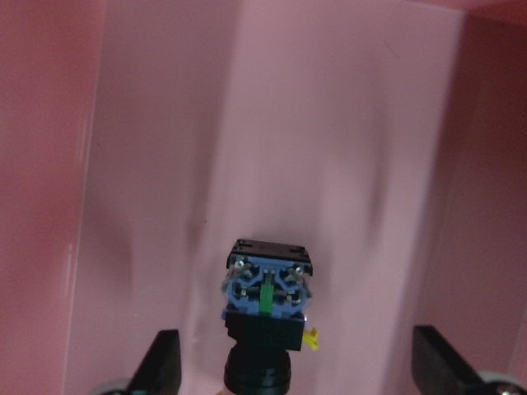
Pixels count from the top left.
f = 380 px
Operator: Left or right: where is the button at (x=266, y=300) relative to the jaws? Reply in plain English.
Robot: Relative to my fingers, the button at (x=266, y=300) is on my left.
